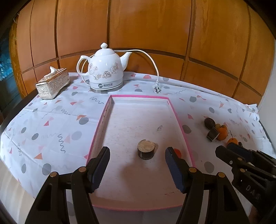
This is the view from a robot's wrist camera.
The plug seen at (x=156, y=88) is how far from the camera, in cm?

41.4 centimetres.

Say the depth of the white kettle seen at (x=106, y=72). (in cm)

34.9 centimetres.

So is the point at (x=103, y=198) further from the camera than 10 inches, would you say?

No.

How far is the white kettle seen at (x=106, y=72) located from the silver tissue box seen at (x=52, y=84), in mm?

271 millimetres.

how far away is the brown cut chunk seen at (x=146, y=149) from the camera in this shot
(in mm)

190 millimetres.

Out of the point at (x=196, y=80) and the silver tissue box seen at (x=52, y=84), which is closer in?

The silver tissue box seen at (x=52, y=84).

